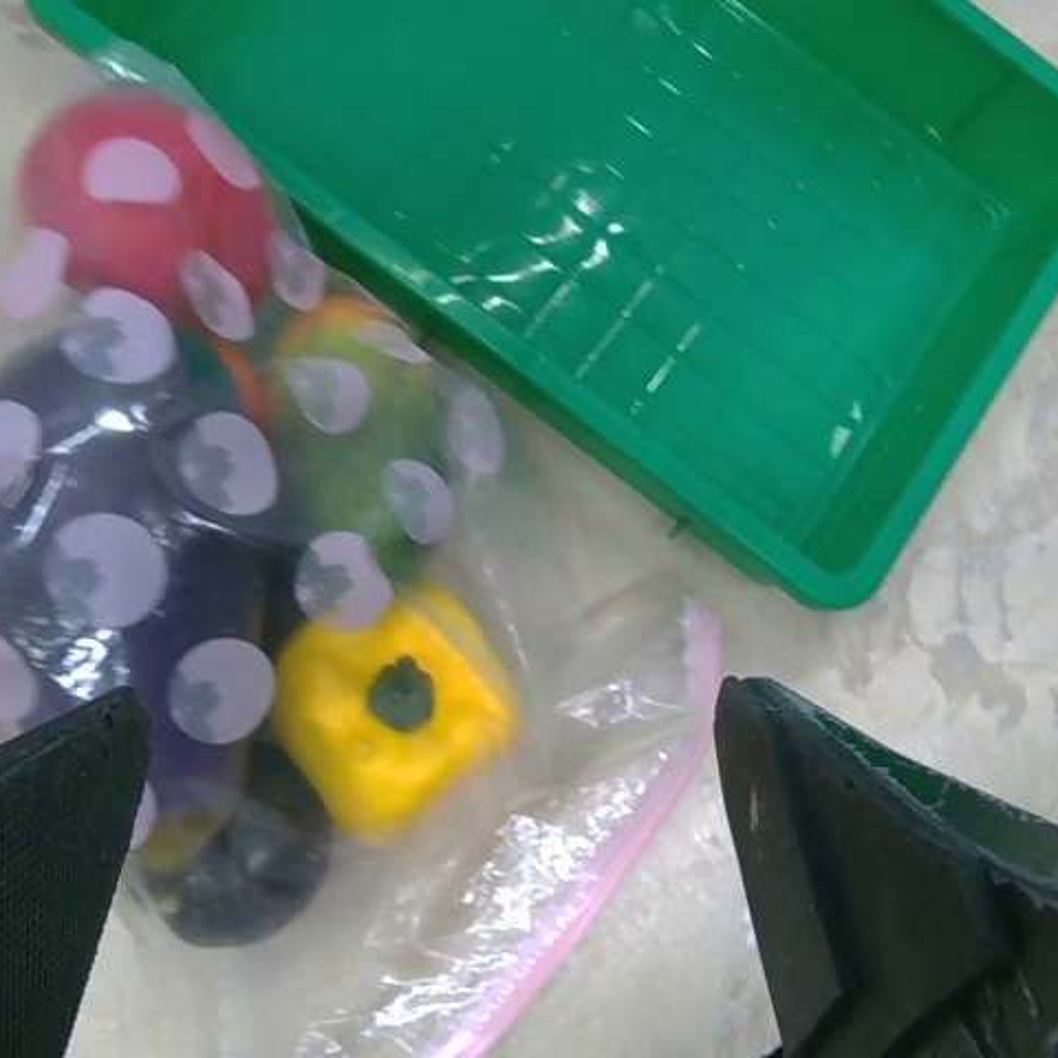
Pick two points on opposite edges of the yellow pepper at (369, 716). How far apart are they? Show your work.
Physical size ≈ 6.7 cm
Edge pixels: (298, 766), (484, 636)
Apparent size = √((484 - 298)² + (766 - 636)²) = 227 px
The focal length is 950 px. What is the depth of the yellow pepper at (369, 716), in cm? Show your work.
Depth = focal length · physical size / apparent size = 950 · 6.7 / 227 = 28.0 cm
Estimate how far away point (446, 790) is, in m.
0.278
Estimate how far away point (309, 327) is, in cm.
28.0
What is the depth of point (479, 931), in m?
0.315
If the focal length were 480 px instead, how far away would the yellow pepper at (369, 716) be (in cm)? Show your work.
Depth = focal length · physical size / apparent size = 480 · 6.7 / 227 = 14.2 cm
